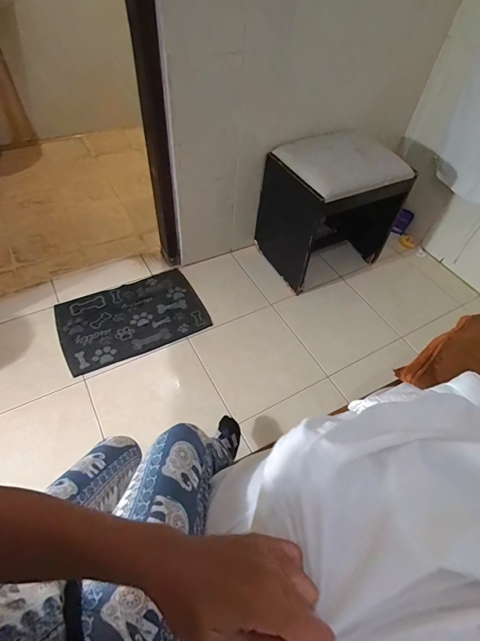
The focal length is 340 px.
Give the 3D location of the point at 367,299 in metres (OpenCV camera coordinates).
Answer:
(0.596, -0.099, 1.584)

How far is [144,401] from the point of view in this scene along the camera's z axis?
125.3cm

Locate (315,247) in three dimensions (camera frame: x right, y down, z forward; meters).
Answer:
(0.351, -0.340, 1.575)

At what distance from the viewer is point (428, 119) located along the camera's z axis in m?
1.630

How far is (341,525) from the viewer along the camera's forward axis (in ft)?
0.819

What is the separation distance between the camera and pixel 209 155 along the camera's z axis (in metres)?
1.372

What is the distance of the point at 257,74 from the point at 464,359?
4.050ft

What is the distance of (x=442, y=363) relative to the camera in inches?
27.50

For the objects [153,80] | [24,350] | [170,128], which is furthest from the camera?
[24,350]

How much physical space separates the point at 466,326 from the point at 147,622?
85.7cm

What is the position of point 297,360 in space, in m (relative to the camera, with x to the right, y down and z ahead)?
(0.225, 0.156, 1.330)

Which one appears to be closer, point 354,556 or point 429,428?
point 354,556

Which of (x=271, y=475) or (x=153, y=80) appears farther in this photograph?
(x=153, y=80)

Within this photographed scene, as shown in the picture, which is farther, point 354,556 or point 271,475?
point 271,475

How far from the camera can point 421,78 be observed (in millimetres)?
1554

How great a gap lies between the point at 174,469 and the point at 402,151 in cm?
187.7

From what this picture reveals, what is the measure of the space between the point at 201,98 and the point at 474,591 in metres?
1.378

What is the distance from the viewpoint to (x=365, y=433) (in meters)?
0.300

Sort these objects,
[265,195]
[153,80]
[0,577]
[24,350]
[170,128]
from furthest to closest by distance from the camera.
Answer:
[265,195] > [24,350] > [170,128] > [153,80] > [0,577]

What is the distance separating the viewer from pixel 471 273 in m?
1.638

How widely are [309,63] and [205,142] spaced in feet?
1.849

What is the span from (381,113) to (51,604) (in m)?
2.040

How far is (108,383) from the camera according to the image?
1.250 metres
